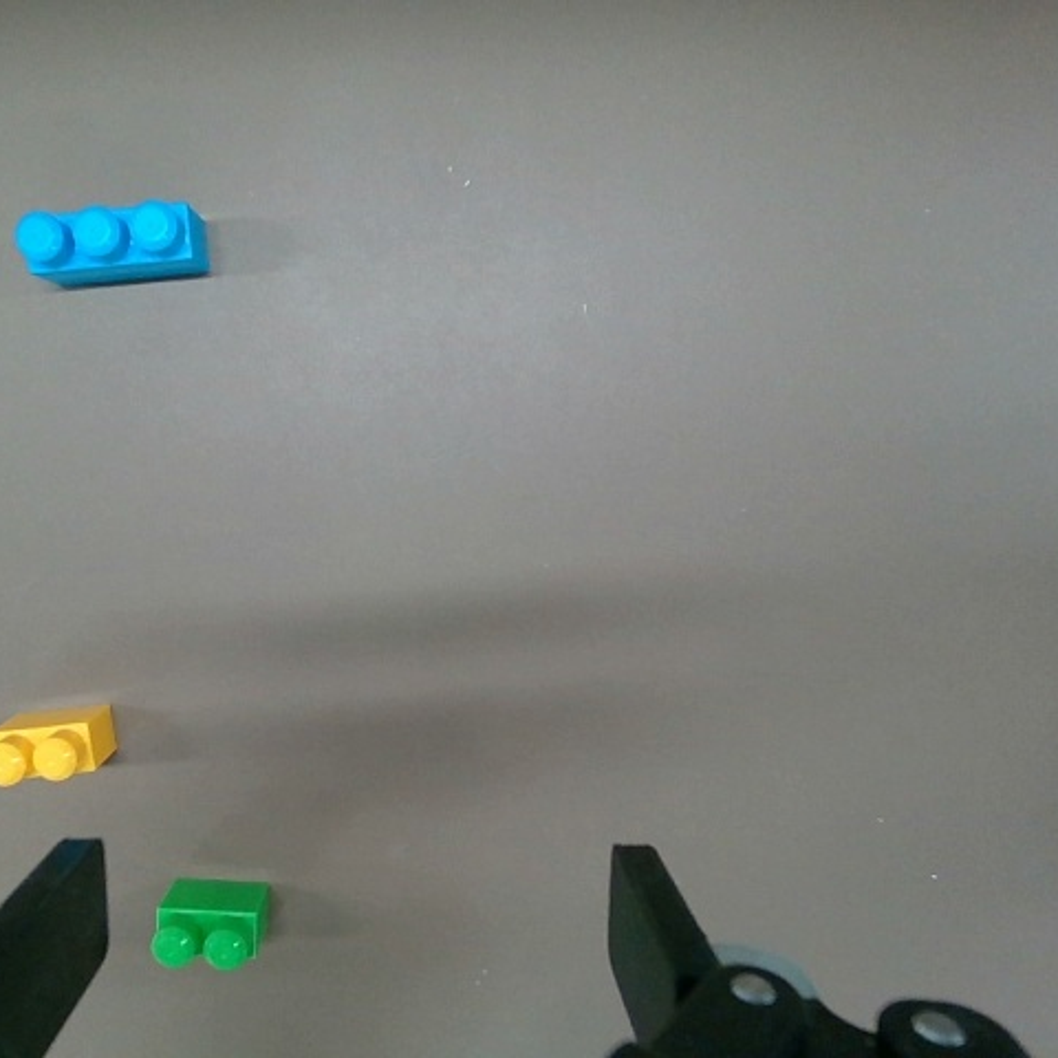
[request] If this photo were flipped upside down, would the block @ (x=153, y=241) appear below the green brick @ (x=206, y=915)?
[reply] Yes.
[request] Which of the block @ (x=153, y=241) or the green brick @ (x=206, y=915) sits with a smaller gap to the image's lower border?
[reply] The green brick.
